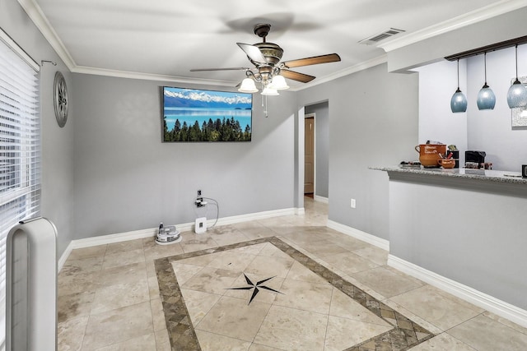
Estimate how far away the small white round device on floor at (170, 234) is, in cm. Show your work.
Endpoints: (155, 237), (181, 237)
Physical span: about 35.8 cm
Apparent span = 181 - 155 = 26 px
Focal length: about 290 px
Distance = focal length * physical span / apparent span = 290 * 35.8 / 26 = 399.3 cm
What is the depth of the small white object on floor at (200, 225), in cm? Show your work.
Endpoints: (200, 217), (200, 233)
Physical span: about 24.2 cm
Apparent span = 233 - 217 = 16 px
Distance = focal length * physical span / apparent span = 290 * 24.2 / 16 = 438.6 cm
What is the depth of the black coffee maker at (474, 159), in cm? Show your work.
Endpoints: (464, 159), (485, 159)
Physical span: about 23.6 cm
Apparent span = 485 - 464 = 21 px
Distance = focal length * physical span / apparent span = 290 * 23.6 / 21 = 325.9 cm
